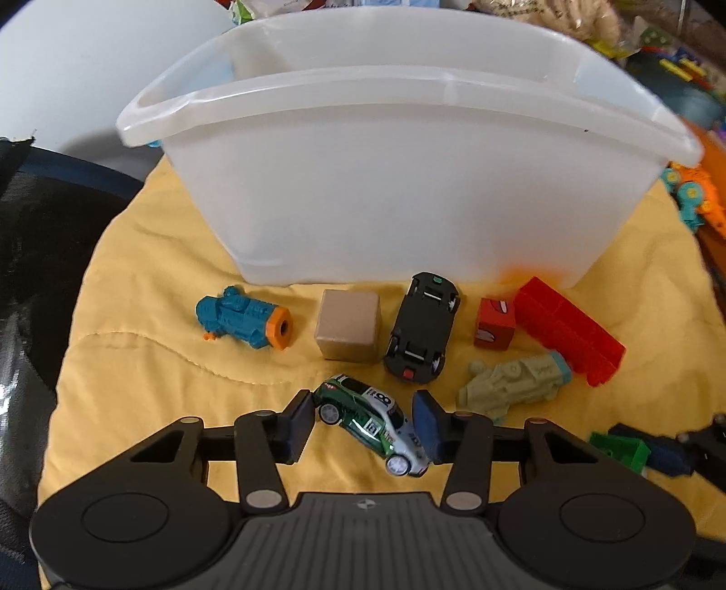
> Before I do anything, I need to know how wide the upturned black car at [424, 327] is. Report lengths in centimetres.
3.1 cm
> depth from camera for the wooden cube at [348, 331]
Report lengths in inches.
6.6 in
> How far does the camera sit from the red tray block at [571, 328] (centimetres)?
16.6 cm
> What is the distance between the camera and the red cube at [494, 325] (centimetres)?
17.4 cm
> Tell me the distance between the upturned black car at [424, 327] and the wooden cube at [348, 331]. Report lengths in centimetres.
4.2 cm
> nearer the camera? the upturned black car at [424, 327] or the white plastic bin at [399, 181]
The white plastic bin
